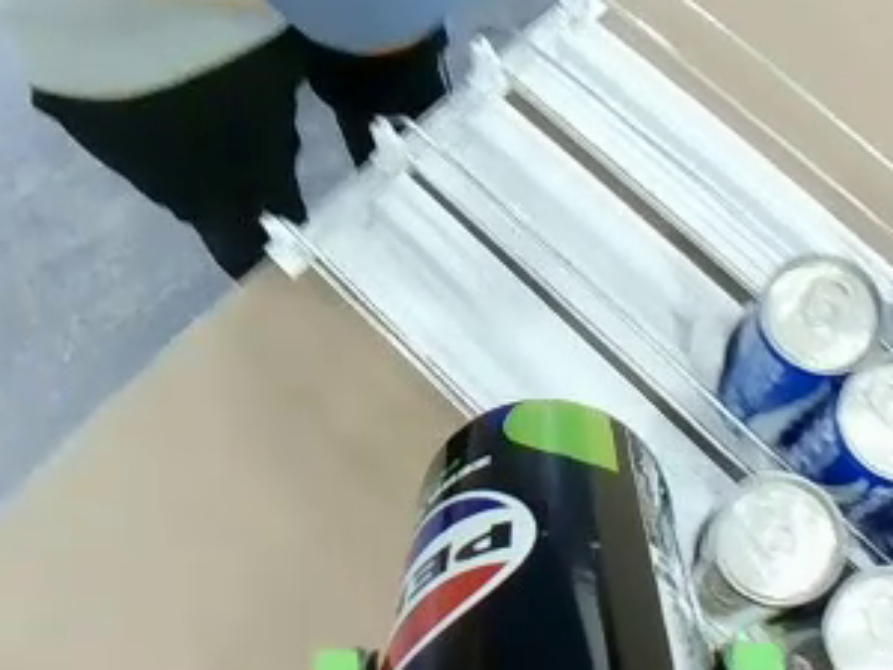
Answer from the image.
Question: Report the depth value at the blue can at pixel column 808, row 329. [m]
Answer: 0.412 meters

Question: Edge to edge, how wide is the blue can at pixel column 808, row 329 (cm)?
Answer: 4.4 centimeters

